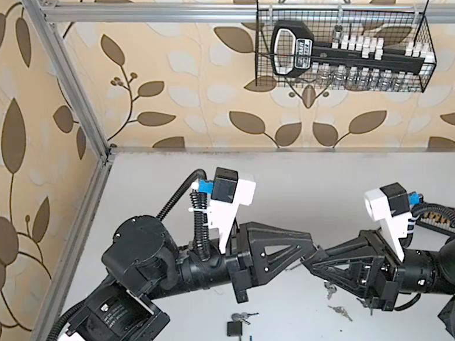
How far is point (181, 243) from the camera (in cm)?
46.6
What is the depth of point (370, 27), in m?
0.949
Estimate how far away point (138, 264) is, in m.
0.436
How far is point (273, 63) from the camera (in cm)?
88.6
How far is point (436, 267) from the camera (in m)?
0.546
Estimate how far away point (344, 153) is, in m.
1.240
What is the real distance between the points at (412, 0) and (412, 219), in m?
0.605
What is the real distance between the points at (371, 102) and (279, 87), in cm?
24.7
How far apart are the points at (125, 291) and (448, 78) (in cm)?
92.7
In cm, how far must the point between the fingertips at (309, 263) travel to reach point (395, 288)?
10.7
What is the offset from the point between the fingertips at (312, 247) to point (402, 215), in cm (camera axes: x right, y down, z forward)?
10.6, -4.1, -1.9
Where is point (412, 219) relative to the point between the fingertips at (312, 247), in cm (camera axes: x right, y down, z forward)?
12.3, -3.5, -0.3
